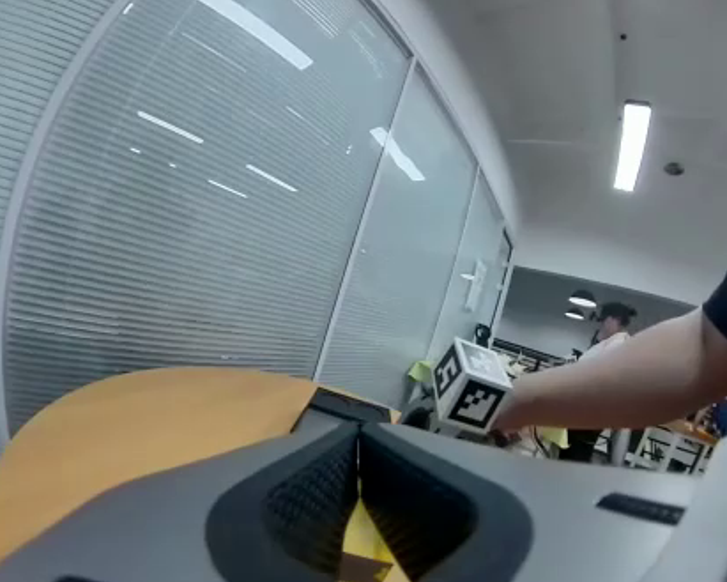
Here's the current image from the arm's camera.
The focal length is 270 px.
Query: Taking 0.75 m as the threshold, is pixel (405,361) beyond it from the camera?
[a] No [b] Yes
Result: b
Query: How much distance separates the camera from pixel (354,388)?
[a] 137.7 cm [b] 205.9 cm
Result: a
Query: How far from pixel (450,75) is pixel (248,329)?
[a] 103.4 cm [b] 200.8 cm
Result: b
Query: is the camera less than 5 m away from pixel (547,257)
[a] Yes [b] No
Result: a
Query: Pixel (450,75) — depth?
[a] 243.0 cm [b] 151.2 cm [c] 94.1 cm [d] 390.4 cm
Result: b
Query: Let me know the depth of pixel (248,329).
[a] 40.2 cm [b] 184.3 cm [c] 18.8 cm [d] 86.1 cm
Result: d
